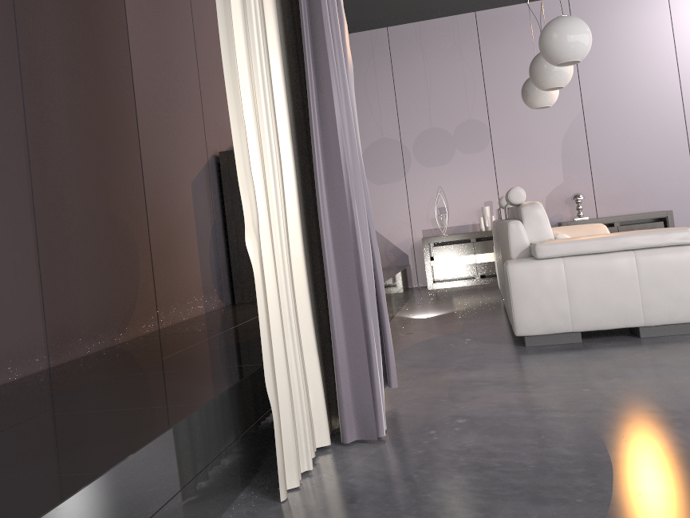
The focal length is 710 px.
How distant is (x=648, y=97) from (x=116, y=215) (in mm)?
6118

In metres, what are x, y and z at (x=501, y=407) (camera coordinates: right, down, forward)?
(0.57, 0.54, 2.66)

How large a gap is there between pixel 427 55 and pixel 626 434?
20.9ft

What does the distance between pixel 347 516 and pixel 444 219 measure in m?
6.10

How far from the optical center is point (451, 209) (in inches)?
313

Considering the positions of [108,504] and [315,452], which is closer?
[108,504]

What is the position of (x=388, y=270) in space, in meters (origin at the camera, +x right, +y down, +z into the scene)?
(0.42, 0.11, 6.76)

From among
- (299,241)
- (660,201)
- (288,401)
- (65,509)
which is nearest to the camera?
(65,509)

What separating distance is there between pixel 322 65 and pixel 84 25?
167 centimetres

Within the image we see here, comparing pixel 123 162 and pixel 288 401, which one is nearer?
pixel 288 401

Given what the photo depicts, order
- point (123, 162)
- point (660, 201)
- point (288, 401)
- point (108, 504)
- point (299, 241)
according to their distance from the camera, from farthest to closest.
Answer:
1. point (660, 201)
2. point (123, 162)
3. point (299, 241)
4. point (288, 401)
5. point (108, 504)

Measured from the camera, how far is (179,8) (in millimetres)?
4558

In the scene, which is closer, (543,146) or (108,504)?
(108,504)

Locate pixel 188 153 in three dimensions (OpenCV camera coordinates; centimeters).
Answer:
(-100, -68, 448)

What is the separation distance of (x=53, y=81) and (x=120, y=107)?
23.7 inches

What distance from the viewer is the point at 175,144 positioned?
14.1 ft

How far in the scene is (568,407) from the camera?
256 centimetres

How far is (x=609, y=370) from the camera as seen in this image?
3.04m

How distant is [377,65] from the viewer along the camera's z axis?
26.3ft

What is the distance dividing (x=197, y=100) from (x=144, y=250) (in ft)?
4.59

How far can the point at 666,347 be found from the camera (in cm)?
337

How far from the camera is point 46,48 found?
3.02 meters

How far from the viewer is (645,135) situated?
7529mm
